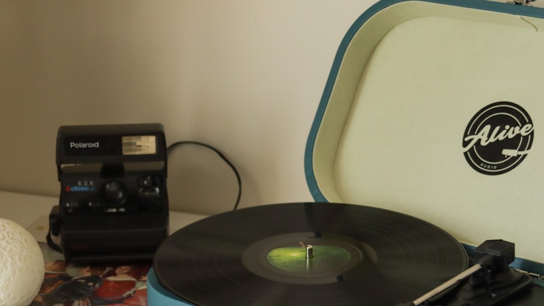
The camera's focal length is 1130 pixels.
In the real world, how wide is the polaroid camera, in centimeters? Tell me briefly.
Best guess: 11.5 centimetres.
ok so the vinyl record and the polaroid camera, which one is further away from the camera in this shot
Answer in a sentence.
It would be the polaroid camera.
